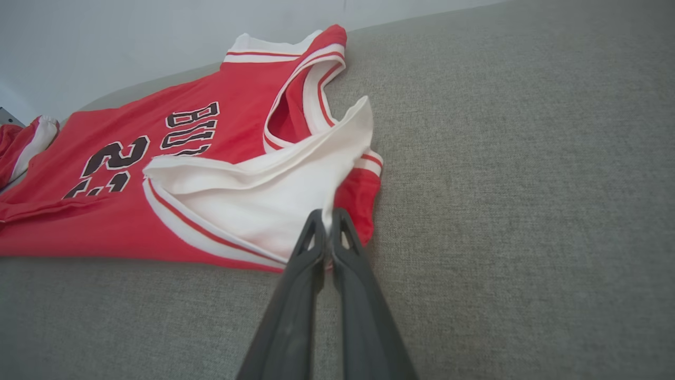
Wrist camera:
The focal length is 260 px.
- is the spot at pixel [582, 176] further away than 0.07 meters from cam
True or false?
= True.
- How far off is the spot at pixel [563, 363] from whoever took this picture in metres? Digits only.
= 0.093
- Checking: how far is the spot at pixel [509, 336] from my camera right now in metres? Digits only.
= 0.102
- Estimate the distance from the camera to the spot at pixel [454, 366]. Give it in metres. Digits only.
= 0.103
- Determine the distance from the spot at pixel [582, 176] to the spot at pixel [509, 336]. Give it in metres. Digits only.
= 0.090
